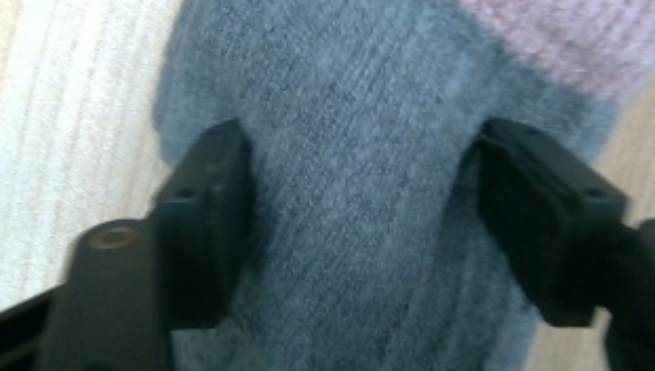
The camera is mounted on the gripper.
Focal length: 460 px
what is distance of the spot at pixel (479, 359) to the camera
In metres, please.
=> ~0.095 metres
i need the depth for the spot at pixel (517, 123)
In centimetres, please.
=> ~8.7 centimetres
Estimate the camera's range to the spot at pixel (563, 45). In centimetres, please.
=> ~7.9 centimetres
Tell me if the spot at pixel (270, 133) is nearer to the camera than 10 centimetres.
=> yes
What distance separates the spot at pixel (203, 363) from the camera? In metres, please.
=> ~0.100 metres
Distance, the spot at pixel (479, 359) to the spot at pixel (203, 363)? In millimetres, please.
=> ~58 millimetres
